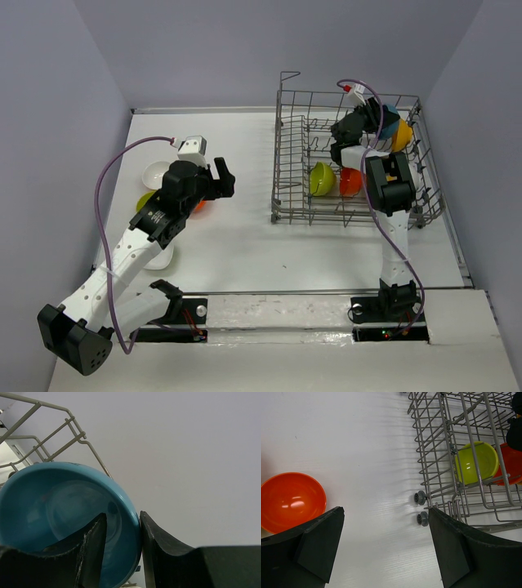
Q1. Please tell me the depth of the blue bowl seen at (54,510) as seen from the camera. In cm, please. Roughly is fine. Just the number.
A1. 17

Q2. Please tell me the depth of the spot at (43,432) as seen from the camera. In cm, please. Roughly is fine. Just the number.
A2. 37

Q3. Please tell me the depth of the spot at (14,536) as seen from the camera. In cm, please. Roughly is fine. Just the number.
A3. 14

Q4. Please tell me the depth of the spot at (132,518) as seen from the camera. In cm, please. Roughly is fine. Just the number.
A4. 12

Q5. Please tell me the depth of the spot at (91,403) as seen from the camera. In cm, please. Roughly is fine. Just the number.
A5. 34

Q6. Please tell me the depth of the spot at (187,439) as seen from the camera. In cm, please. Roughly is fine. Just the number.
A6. 34

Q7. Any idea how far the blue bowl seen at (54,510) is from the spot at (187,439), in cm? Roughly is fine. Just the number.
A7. 28

